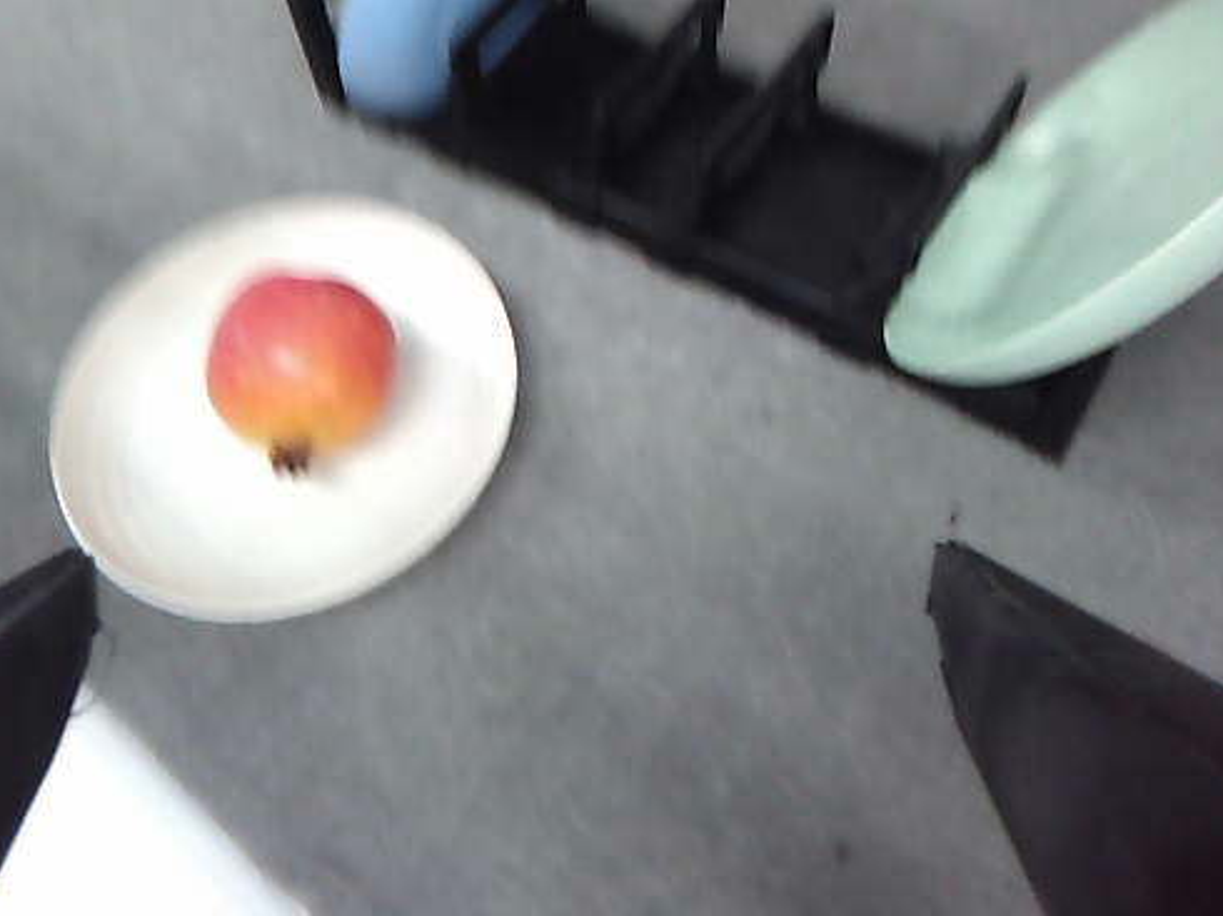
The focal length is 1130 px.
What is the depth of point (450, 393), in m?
0.498
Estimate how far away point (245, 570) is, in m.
0.457
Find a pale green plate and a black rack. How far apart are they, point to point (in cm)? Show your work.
Pale green plate: at (1149, 173), depth ~ 45.1 cm
Black rack: at (772, 193), depth ~ 53.5 cm
Gap across the image ~ 13.0 cm
Depth gap = 53.5 - 45.1 = 8.4 cm
Distance = sqrt(gap across the image**2 + depth gap**2) = sqrt(13.0**2 + 8.4**2) = 15.5 cm
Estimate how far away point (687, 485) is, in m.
0.464
